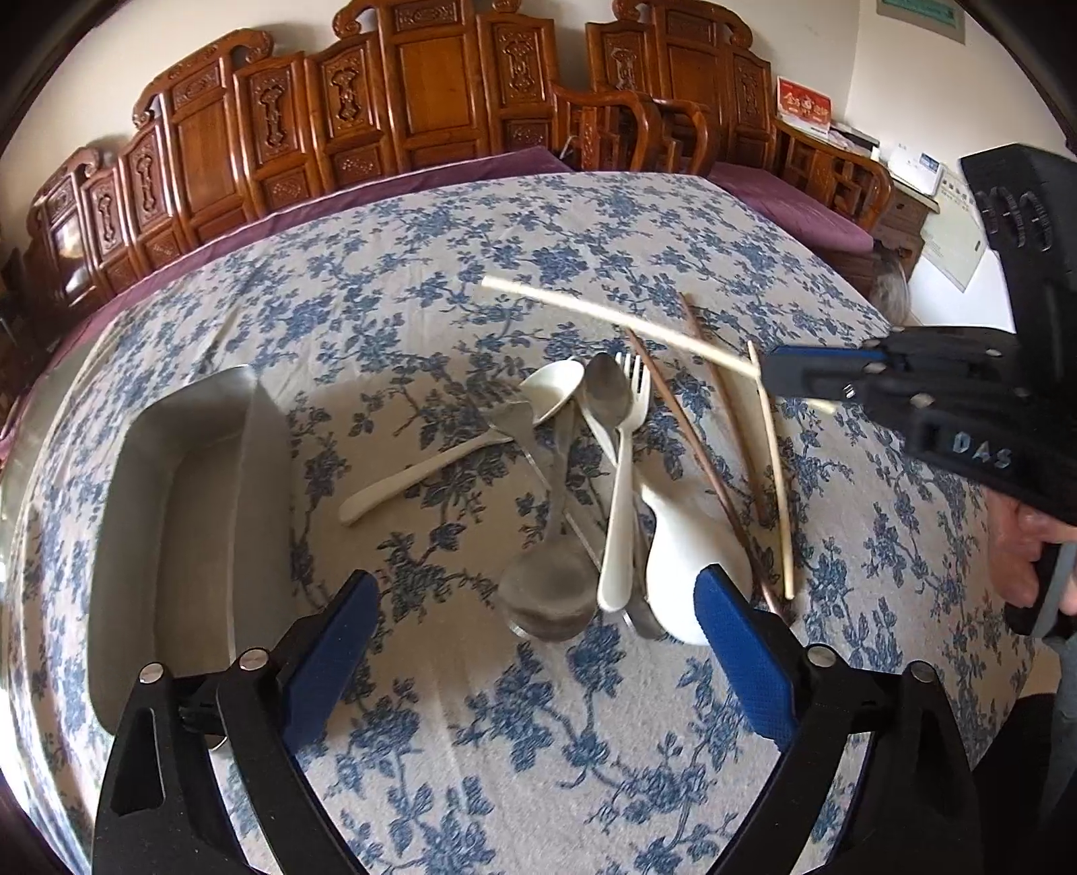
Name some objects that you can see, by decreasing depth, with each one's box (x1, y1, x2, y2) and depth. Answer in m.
- purple seat cushion: [46, 146, 571, 372]; 0.864 m
- purple seat cushion: [708, 162, 874, 254]; 0.695 m
- brown wooden chopstick: [679, 293, 766, 525]; 0.254 m
- brown wooden chopstick: [625, 329, 788, 624]; 0.248 m
- white ceramic spoon: [339, 359, 584, 526]; 0.235 m
- metal spoon: [581, 353, 634, 612]; 0.231 m
- metal spoon: [490, 405, 597, 641]; 0.177 m
- metal spoon: [578, 370, 666, 640]; 0.172 m
- fork with white handle: [598, 353, 651, 612]; 0.168 m
- white ceramic spoon: [581, 404, 753, 646]; 0.167 m

